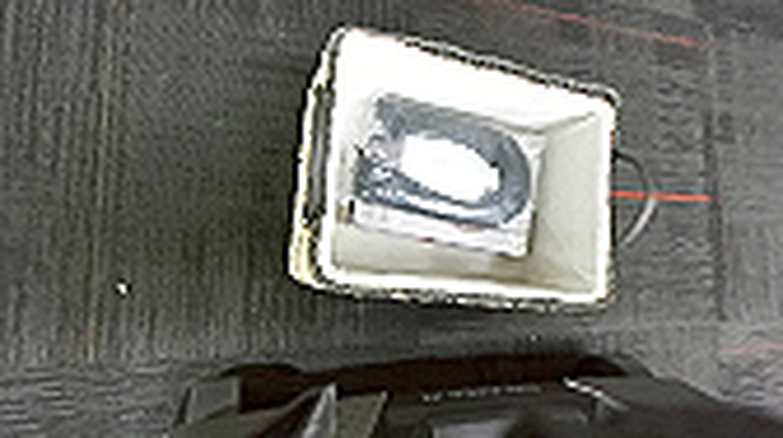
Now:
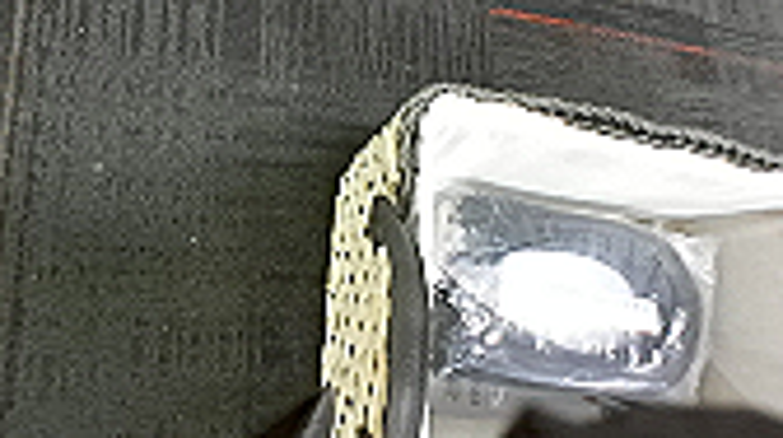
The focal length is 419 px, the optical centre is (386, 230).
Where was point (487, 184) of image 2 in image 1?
[394, 94]
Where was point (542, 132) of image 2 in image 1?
[409, 56]
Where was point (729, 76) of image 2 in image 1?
[599, 39]
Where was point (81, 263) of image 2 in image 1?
[155, 132]
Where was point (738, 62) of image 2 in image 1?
[607, 29]
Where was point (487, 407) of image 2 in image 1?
[391, 225]
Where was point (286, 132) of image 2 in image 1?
[275, 62]
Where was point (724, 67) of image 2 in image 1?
[596, 32]
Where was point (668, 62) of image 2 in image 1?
[551, 27]
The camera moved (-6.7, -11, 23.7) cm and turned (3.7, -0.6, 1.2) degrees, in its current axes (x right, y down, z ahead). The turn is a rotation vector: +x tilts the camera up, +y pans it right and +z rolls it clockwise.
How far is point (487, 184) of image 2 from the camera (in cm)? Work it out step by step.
Same point in image 1: (394, 94)
Lens distortion: small
With the camera's turn undone = (394, 94) rotated by (-3.7, 0.6, -1.2) degrees = (396, 123)
Shift in x = 396 - 487 = -91 px
Pixels from centre = 396 - 386 = 10 px
Depth = (focal length × move right - pixels from centre × move ahead) / shift = (419 × (-6.7) - 10 × 23.7) / (-91) = (-2807.3 - 237) / (-91) = -3044.3 / (-91) = 33.5 cm
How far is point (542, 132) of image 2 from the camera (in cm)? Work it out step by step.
Same point in image 1: (409, 56)
Lens distortion: small
With the camera's turn undone = (409, 56) rotated by (-3.7, 0.6, -1.2) degrees = (410, 86)
Shift in x = 410 - 542 = -132 px
Pixels from centre = 410 - 386 = 24 px
Depth = (focal length × move right - pixels from centre × move ahead) / shift = (419 × (-6.7) - 24 × 23.7) / (-132) = (-2807.3 - 568.8) / (-132) = -3376.1 / (-132) = 25.6 cm
